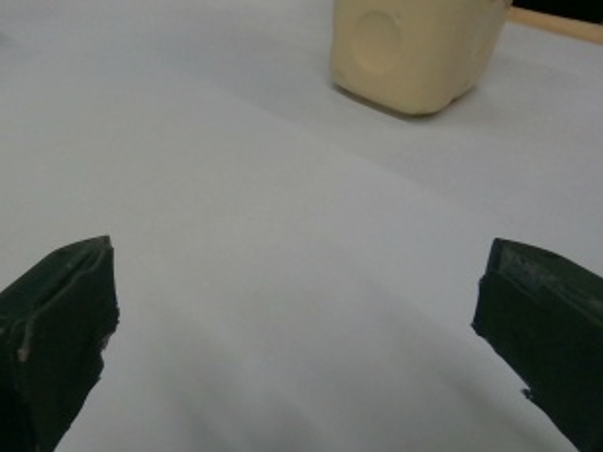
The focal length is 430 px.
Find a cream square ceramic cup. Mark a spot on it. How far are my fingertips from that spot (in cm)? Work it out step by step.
Where the fingertips would meet: at (286, 268), depth ≈ 11.2 cm
Cream square ceramic cup: at (411, 44), depth ≈ 22.6 cm
Ahead = object depth - fingertip depth = 22.6 - 11.2 = 11.4 cm
Right of the fingertips ≈ 7.6 cm
Down from the fingertips ≈ -11.1 cm
Total distance = √(ahead² + right² + down²) = √(11.4² + 7.6² + (-11.1)²) = 17.6 cm
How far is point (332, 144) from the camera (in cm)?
24.6
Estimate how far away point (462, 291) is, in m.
0.175
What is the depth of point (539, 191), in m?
0.213
